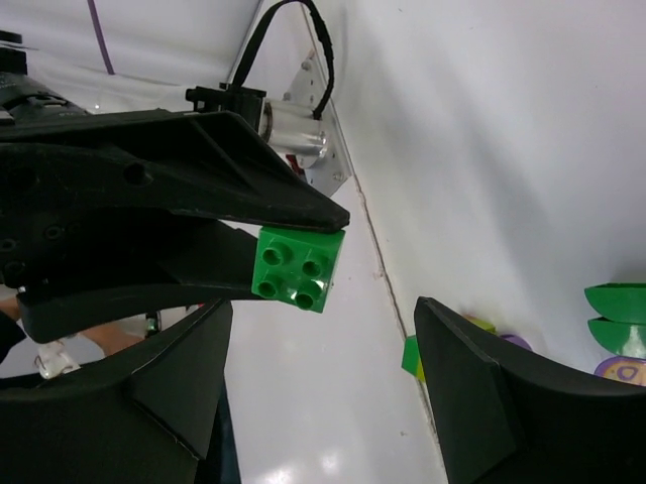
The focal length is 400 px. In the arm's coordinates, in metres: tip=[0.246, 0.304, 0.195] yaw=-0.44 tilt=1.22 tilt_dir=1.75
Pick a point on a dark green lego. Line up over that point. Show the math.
Dark green lego: pixel (295, 261)
Going straight down, the gripper lands at: (586, 280)
Error right in the picture ≈ -0.012 m
Error up in the picture ≈ 0.016 m
Picture right, in the arm's axes = (cos(yaw), sin(yaw)) = (cos(-0.44), sin(-0.44)) = (0.905, -0.426)
Picture up, in the arm's axes = (-sin(yaw), cos(yaw)) = (0.426, 0.905)
Move = error right × picture right + error up × picture up = -0.012 × (0.905, -0.426) + 0.016 × (0.426, 0.905) = (-0.004, 0.020) m
New position = tip + move = (0.246, 0.304) + (-0.004, 0.020) = (0.242, 0.324) m
Distance to move = √((-0.004)² + 0.020²) = 0.02040 m
Lined up already (within 0.02 m)? 0.02040 ≥ 0.02, so no
